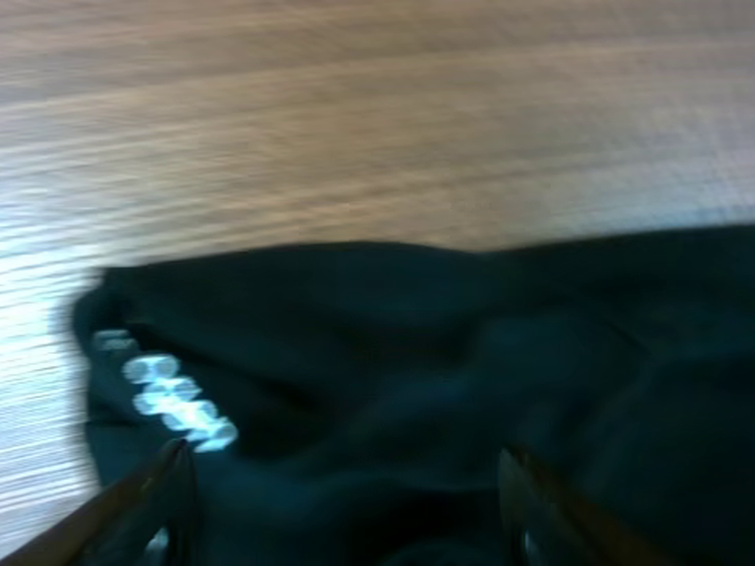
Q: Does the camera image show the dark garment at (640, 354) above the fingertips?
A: Yep
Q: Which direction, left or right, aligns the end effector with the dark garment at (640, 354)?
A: Right
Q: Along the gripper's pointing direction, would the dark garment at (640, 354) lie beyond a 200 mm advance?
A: Nope
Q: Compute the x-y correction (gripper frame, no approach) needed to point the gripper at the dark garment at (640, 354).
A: 106 mm right; 31 mm down
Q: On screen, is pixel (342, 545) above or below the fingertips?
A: Below
